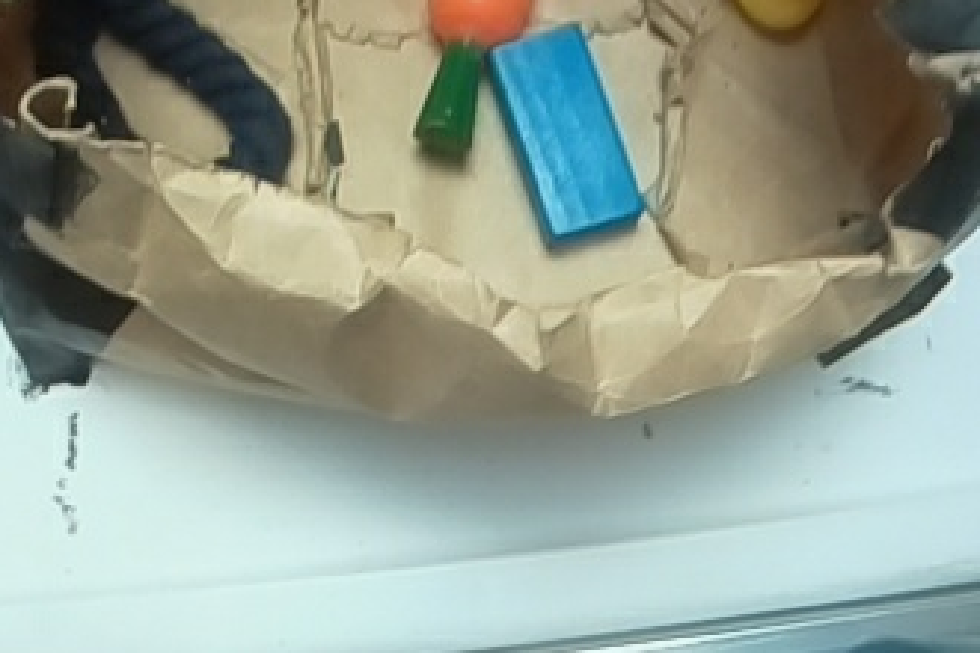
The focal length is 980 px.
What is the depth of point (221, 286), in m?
0.184
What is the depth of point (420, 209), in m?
0.295
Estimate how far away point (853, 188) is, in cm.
29.1
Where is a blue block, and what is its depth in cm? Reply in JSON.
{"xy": [553, 99], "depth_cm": 28.6}
